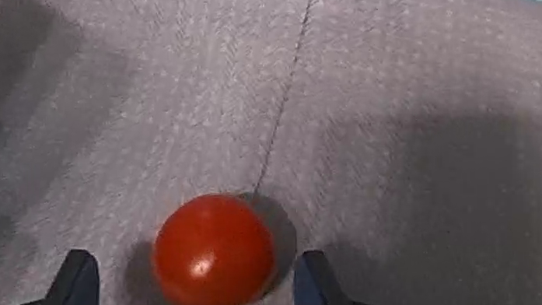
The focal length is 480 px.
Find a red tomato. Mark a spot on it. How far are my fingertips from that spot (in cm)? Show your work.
Where the fingertips would meet: pixel (207, 275), depth ≈ 12.9 cm
Red tomato: pixel (213, 254), depth ≈ 11.2 cm
Forward = object depth - fingertip depth = 11.2 - 12.9 = -1.7 cm
Right of the fingertips ≈ 0.1 cm
Down from the fingertips ≈ -1.0 cm
Distance = √(forward² + right² + down²) = √((-1.7)² + 0.1² + (-1.0)²) = 2.0 cm
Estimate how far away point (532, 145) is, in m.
0.117
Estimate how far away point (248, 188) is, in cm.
14.0
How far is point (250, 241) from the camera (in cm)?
11.3
